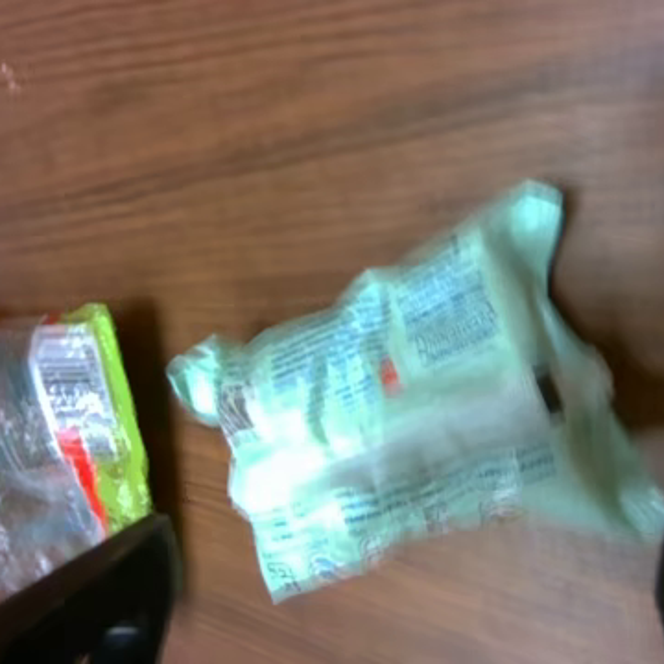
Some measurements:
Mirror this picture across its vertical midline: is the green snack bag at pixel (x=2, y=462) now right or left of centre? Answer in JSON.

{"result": "right"}

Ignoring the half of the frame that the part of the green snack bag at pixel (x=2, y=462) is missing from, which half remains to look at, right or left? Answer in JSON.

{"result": "left"}

